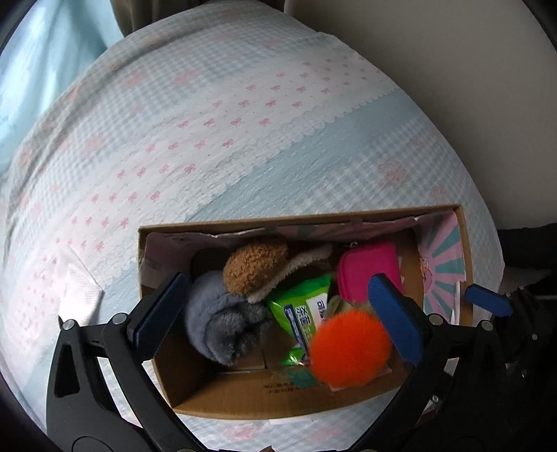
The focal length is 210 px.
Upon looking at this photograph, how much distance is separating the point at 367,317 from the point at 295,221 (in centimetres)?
10.1

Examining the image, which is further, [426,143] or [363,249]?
[426,143]

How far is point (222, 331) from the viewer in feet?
0.505

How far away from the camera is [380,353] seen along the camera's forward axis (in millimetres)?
136

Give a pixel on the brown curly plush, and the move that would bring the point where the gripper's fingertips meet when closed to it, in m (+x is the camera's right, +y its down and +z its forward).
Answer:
(256, 266), offset (-0.018, 0.007, 0.038)

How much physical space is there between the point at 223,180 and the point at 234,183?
1.5 cm

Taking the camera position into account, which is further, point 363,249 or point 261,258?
point 363,249

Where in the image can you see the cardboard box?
[279, 404]

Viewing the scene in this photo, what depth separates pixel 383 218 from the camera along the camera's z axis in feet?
0.556

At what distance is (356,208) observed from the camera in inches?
10.55

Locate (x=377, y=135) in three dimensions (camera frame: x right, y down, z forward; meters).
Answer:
(0.158, -0.127, 0.301)

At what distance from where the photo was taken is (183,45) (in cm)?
31.8

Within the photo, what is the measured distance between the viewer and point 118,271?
227mm

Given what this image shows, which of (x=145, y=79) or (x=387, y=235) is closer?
(x=387, y=235)

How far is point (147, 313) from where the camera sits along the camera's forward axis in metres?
0.069

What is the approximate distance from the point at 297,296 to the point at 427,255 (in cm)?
17.8

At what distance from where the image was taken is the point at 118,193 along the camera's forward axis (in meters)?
0.249

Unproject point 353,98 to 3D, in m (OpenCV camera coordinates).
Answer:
(0.128, -0.199, 0.316)

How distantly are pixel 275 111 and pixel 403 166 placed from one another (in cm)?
21.6
